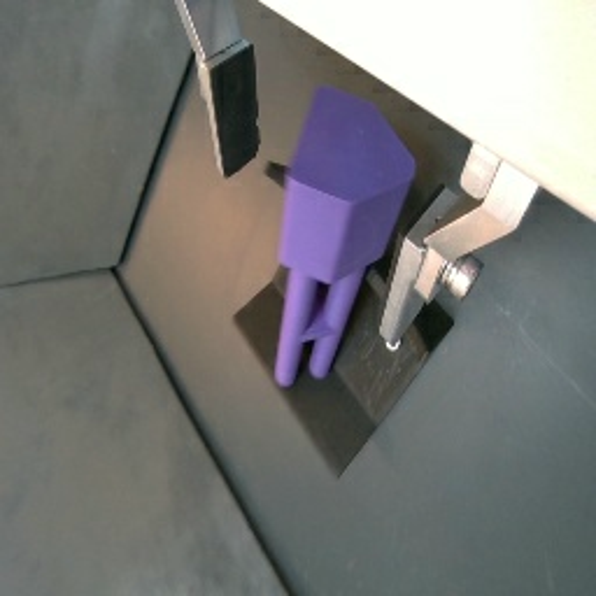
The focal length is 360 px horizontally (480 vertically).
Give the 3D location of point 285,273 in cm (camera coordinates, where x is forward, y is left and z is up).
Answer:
(29.2, 0.5, 1.5)

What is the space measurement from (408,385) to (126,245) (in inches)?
13.01

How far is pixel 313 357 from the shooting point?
0.259 meters

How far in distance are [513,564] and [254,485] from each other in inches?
8.14

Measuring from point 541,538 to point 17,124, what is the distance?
49.7 cm

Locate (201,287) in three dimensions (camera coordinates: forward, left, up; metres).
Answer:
(0.356, 0.088, 0.008)

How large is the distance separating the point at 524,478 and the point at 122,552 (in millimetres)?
326

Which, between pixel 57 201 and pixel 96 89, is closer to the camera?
pixel 96 89

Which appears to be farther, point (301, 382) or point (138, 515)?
point (138, 515)

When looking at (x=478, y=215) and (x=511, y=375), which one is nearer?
(x=478, y=215)

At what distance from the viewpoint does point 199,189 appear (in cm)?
34.8

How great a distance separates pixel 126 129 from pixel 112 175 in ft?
0.138

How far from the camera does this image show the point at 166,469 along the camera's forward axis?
13.76 inches

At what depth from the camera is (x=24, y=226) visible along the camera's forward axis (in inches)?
15.50

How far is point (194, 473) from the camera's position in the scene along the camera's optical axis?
0.347 metres

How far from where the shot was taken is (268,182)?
0.304 m

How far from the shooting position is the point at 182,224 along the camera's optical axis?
0.364 m

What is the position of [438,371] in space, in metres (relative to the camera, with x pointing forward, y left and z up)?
(0.241, -0.099, -0.037)

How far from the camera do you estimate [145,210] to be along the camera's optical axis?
39.4 cm

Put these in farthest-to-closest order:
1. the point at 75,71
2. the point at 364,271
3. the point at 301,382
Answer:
the point at 75,71, the point at 301,382, the point at 364,271

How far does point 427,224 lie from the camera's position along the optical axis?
11.1cm

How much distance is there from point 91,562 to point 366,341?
0.941 ft

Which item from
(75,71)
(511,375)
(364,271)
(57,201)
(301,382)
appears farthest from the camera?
(57,201)
